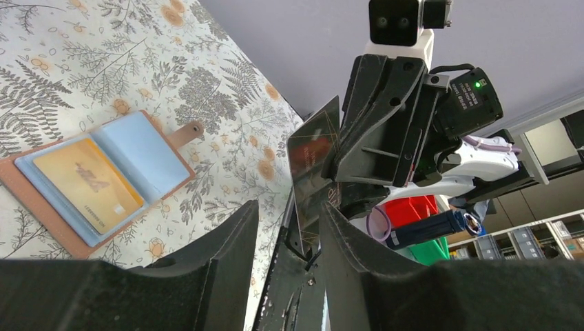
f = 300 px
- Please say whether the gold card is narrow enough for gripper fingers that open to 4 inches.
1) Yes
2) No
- 1)
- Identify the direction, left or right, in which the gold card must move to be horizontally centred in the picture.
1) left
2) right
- 2)
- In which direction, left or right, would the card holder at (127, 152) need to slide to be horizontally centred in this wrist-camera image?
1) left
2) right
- 2)
